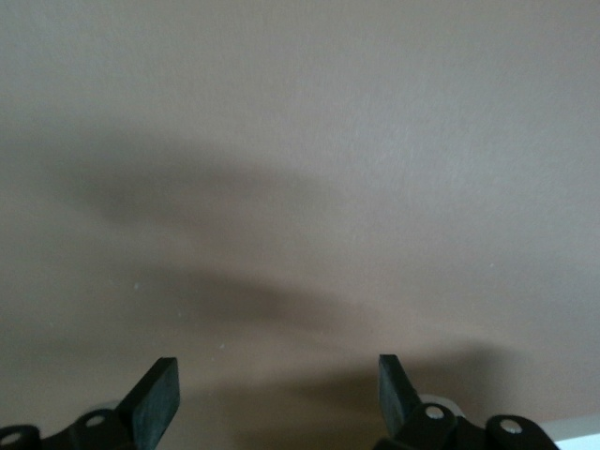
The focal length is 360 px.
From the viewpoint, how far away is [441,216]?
21.6 cm

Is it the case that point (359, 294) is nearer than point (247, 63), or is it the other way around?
point (247, 63)

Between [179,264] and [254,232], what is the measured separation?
4.8 cm

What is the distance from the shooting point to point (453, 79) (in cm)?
20.1

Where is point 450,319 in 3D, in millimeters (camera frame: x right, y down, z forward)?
(94, 57, 230)

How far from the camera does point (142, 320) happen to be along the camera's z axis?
0.220 metres

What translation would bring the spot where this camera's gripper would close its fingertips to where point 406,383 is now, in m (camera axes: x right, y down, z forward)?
(0.046, -0.009, -0.039)

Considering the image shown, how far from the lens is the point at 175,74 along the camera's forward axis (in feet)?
0.635

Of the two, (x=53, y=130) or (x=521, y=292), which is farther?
(x=521, y=292)

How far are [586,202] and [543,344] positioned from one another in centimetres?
9.5

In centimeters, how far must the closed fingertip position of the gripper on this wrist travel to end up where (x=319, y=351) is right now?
7.0

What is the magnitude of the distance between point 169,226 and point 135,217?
2.0cm

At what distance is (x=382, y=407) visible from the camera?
0.143m

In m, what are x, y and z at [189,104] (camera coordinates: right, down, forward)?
(-0.062, -0.068, 0.197)

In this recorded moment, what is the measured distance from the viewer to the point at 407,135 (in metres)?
0.206

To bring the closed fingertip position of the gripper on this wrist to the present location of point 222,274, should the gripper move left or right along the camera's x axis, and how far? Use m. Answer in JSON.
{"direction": "left", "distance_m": 0.038}

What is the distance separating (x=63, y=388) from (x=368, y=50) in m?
0.273

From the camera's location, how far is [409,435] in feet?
0.307

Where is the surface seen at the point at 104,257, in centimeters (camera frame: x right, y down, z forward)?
(-11.6, 1.7, 21.1)

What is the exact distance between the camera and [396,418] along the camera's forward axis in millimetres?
120

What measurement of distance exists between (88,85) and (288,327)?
0.580ft

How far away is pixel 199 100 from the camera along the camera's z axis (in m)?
0.197

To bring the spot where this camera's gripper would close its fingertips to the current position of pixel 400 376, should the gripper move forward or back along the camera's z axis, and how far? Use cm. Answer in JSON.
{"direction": "back", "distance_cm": 3.4}

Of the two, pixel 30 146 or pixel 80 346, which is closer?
pixel 30 146
